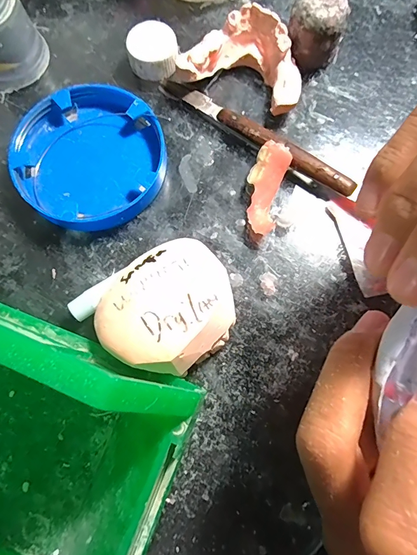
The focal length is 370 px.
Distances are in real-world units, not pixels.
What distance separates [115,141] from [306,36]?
119 mm

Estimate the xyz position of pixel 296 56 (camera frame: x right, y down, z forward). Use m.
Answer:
(0.051, -0.127, 0.210)

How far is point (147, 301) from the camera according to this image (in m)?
0.16

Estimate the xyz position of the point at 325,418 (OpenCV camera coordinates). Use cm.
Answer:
(3.2, 3.9, 10.0)

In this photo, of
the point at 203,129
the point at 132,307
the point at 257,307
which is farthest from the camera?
the point at 203,129

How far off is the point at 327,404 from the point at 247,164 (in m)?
0.14

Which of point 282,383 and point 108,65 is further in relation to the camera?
point 108,65

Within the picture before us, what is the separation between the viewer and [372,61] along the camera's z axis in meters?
0.22

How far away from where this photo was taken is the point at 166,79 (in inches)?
8.45

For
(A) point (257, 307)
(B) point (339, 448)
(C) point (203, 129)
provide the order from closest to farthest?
(B) point (339, 448) < (A) point (257, 307) < (C) point (203, 129)

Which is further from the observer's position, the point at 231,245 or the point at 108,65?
the point at 108,65

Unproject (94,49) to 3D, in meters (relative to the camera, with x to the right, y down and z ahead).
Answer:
(-0.070, -0.140, 0.224)

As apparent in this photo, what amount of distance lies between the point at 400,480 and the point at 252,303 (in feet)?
0.37

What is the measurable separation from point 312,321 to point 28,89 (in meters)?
0.21

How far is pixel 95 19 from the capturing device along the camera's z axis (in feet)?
0.76

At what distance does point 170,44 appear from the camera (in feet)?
0.69

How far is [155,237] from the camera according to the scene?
19.3cm

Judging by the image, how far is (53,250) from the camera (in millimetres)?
193

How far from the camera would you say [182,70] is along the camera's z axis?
197 millimetres

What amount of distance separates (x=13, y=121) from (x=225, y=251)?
0.490ft

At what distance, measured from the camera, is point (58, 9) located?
23.4 cm

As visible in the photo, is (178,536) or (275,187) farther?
(275,187)

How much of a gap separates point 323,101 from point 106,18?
5.77 inches
